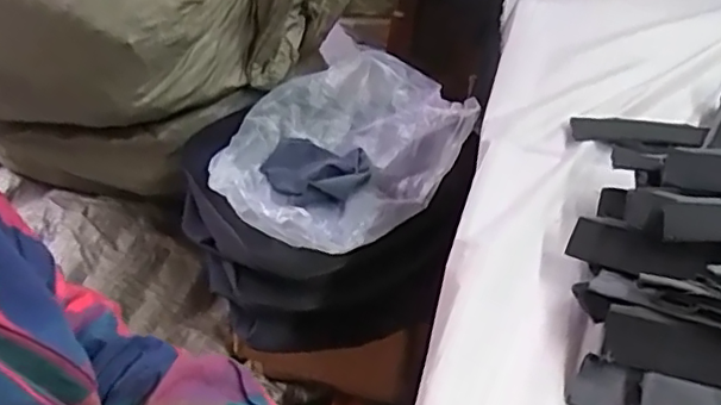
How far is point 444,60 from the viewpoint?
1677 millimetres

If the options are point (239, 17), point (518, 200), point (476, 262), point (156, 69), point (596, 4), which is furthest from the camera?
point (239, 17)

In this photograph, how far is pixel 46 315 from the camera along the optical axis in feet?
0.900

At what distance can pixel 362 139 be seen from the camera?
3.639ft

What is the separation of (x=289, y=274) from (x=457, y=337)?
429mm

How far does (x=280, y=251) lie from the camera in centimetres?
94.8

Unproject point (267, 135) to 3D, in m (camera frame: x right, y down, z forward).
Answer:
(-0.153, -0.110, 1.099)

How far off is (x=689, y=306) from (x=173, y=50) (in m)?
0.876

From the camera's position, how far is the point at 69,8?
39.50 inches

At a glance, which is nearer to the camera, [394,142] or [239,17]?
[394,142]

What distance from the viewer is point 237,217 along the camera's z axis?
991 mm

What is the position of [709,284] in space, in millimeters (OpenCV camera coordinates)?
(249, 58, 477)

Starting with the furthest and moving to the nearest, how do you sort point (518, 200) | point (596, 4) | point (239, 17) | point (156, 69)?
point (239, 17) → point (156, 69) → point (596, 4) → point (518, 200)

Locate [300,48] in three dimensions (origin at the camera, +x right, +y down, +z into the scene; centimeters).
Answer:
(-11.3, -28.9, 125.6)

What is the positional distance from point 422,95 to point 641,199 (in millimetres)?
611

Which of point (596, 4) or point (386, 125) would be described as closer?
point (596, 4)

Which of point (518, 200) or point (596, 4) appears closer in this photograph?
point (518, 200)

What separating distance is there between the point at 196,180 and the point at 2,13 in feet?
1.237

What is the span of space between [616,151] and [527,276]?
151mm

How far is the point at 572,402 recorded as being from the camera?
1.627ft

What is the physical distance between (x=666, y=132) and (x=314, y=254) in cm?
46.7

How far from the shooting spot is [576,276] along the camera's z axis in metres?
0.576

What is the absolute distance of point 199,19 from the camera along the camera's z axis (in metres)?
1.121
